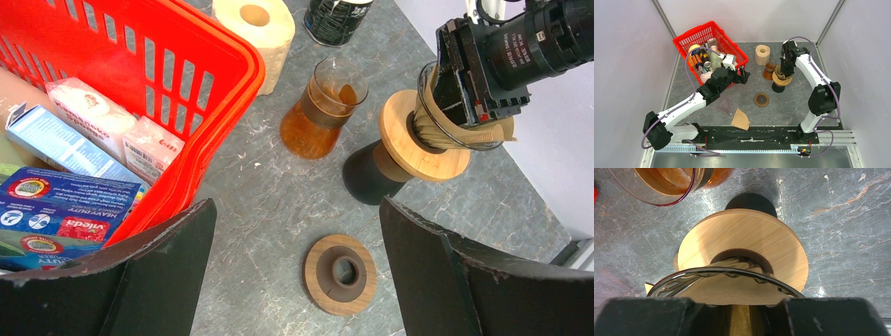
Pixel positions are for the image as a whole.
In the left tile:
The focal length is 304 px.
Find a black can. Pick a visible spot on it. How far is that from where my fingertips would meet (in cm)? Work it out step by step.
Where the fingertips would meet: pixel (298, 206), depth ≈ 14.9 cm
Black can: pixel (336, 17), depth ≈ 51.4 cm
Ahead = object depth - fingertip depth = 51.4 - 14.9 = 36.5 cm
Right of the fingertips ≈ 6.1 cm
Down from the fingertips ≈ -27.8 cm
Distance = √(ahead² + right² + down²) = √(36.5² + 6.1² + (-27.8)²) = 46.3 cm
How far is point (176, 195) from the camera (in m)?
0.139
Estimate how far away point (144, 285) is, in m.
0.081
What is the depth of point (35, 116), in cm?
25.9
